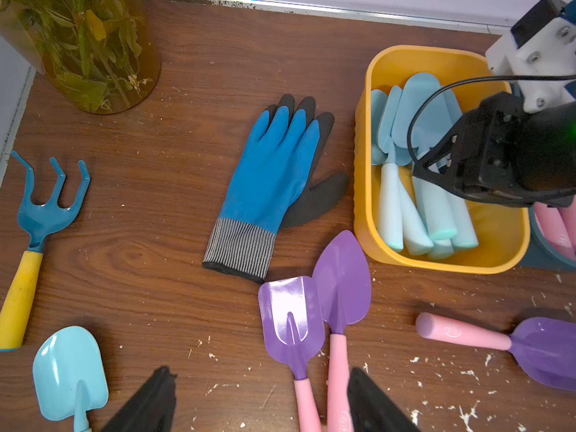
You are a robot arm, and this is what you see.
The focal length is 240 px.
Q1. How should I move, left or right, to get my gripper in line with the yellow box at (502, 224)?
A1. right

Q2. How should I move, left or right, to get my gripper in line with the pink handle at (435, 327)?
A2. right

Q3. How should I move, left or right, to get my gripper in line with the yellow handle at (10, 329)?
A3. left

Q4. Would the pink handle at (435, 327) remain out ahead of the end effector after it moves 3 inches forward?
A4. yes

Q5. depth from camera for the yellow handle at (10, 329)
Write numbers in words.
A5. ten inches

